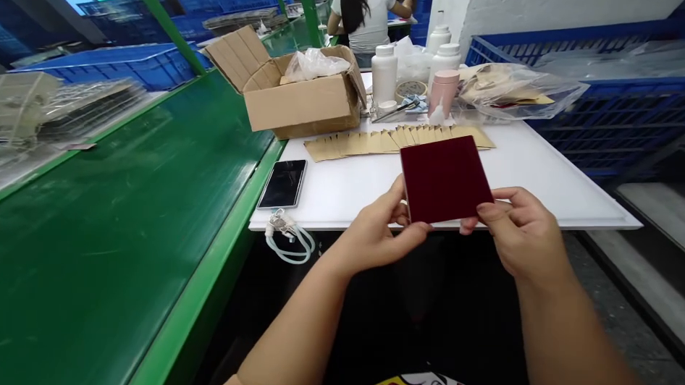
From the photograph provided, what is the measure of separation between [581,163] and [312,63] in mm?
992

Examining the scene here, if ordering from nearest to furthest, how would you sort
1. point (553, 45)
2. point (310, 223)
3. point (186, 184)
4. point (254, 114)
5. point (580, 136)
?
point (310, 223), point (254, 114), point (186, 184), point (580, 136), point (553, 45)

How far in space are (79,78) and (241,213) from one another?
135.7cm

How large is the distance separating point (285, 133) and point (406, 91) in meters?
0.406

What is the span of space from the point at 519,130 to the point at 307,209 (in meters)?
0.526

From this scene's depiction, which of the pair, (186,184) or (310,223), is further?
(186,184)

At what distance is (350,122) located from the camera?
21.54 inches

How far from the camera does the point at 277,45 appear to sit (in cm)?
206.2

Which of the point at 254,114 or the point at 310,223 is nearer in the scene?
the point at 310,223

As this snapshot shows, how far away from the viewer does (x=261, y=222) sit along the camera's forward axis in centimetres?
41.8

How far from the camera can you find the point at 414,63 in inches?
24.31

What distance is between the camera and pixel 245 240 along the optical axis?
42.4 centimetres

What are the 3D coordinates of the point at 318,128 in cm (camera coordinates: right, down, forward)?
(-6.2, -21.2, 56.4)

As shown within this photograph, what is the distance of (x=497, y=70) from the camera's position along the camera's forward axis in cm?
55.5

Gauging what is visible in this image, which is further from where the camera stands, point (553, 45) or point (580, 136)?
point (553, 45)

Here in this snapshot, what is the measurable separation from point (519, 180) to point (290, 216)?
1.257 ft

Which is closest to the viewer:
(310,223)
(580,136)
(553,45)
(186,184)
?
(310,223)

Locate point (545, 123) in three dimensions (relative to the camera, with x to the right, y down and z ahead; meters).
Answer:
(0.576, -0.262, 0.631)

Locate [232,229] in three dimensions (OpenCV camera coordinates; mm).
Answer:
(-192, 83, 417)

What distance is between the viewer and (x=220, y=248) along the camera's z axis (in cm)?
39.9

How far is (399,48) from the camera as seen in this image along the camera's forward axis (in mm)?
632

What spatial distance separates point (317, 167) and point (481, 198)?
1.091ft

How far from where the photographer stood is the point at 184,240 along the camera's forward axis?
1.388 feet
